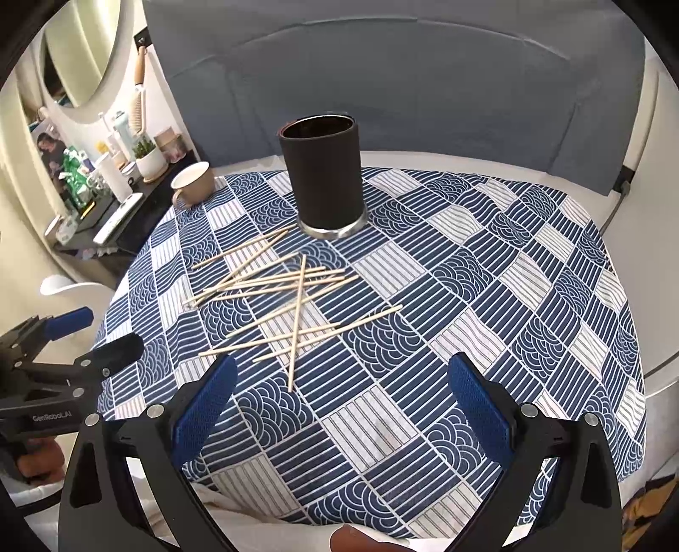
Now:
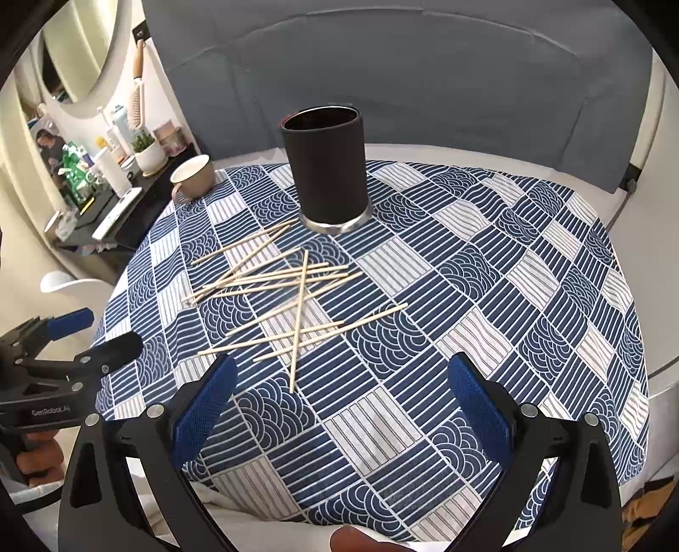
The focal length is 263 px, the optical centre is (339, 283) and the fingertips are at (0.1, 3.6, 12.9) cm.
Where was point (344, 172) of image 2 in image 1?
[341, 179]
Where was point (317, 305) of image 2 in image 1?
[315, 307]
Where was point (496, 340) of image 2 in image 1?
[489, 340]
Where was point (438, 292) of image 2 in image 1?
[431, 294]
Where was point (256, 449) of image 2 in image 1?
[256, 447]
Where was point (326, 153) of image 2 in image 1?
[323, 160]
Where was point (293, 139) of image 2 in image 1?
[291, 146]
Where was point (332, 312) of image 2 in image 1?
[329, 314]
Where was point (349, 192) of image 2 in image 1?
[345, 198]
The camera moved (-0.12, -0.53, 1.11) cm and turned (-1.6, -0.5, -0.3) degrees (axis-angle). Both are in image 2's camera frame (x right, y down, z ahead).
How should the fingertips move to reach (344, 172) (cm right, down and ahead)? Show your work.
Same point in image 1: (341, 179)
Lens distortion: small
With the camera's turn undone = (341, 179) rotated by (1.6, 0.5, 0.3) degrees = (344, 170)
Shift in y = 170 - 172 = -2 px, too small to triangulate
Depth by eye ≈ 31.0 cm
Right of the camera ≈ 0.7 cm
Down from the camera ≈ -13.9 cm
Offset = (right, down, depth) - fingertips = (0.7, -13.9, 31.0) - (0.1, 3.6, 12.9) = (0.6, -17.5, 18.1) cm
Would closing now pinch that exact spot? no
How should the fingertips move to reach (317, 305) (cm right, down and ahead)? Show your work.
Same point in image 1: (315, 307)
Lens distortion: small
With the camera's turn undone = (315, 307) rotated by (1.6, 0.5, 0.3) degrees = (317, 299)
Shift in y = 299 - 305 = -6 px, too small to triangulate
Depth by eye ≈ 32.0 cm
Right of the camera = (x - centre x) · depth / focal length = (317 - 339) · 32.0 / 263 = -2.7 cm
Down from the camera = (y - centre y) · depth / focal length = (305 - 283) · 32.0 / 263 = 2.7 cm
Offset = (right, down, depth) - fingertips = (-2.7, 2.7, 32.0) - (0.1, 3.6, 12.9) = (-2.8, -0.9, 19.1) cm
Would closing now pinch that exact spot? no
